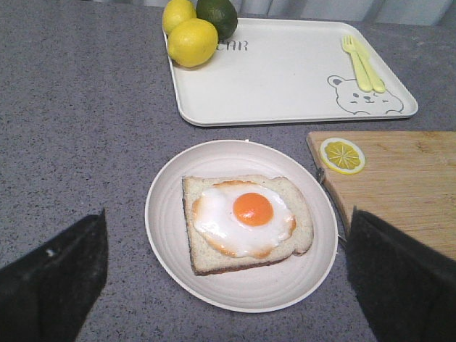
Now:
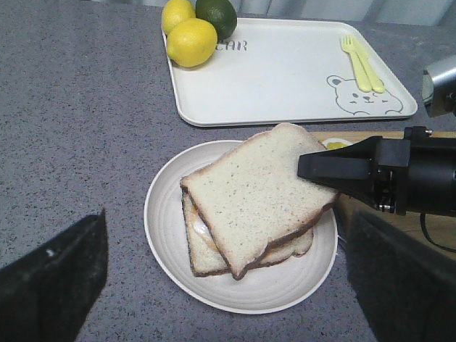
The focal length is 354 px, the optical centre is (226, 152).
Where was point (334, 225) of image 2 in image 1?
[334, 224]
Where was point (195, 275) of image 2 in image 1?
[196, 274]
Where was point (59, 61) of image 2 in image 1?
[61, 61]
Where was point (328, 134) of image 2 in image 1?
[328, 134]
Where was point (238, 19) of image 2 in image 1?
[239, 19]
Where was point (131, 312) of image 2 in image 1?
[132, 310]
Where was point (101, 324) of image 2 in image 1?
[102, 323]
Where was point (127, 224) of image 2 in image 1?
[128, 224]
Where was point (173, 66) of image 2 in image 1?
[174, 66]
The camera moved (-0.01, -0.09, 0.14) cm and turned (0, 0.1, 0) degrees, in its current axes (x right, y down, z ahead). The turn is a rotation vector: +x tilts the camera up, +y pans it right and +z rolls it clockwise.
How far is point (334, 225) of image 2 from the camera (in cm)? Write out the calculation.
In image 1: (334, 224)
Lens distortion: small
With the camera's turn undone = (334, 224) rotated by (0, -0.1, 0) degrees = (333, 224)
Parallax in x = 333 - 334 = -1 px, too small to triangulate
Depth by eye ≈ 36.9 cm
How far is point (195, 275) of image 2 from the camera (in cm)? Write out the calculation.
In image 1: (196, 274)
Lens distortion: small
With the camera's turn undone = (196, 274) rotated by (0, -0.1, 0) degrees = (195, 274)
Parallax in y = 274 - 275 = -1 px, too small to triangulate
Depth by eye ≈ 33.1 cm
